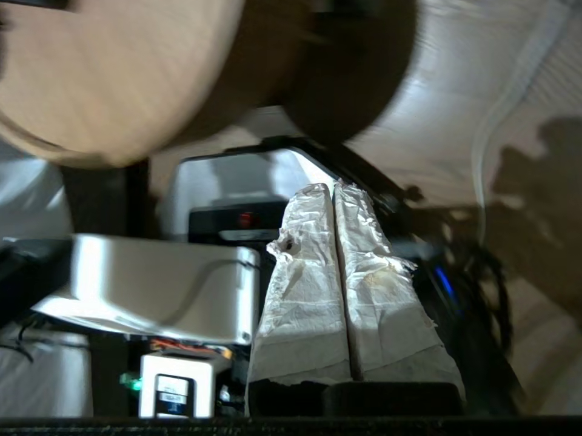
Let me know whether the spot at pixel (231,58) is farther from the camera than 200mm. yes
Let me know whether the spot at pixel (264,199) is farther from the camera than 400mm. yes
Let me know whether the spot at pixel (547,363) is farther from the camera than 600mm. yes
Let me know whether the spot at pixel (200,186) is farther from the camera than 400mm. yes
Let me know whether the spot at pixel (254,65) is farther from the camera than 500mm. no
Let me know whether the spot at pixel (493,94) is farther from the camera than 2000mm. no
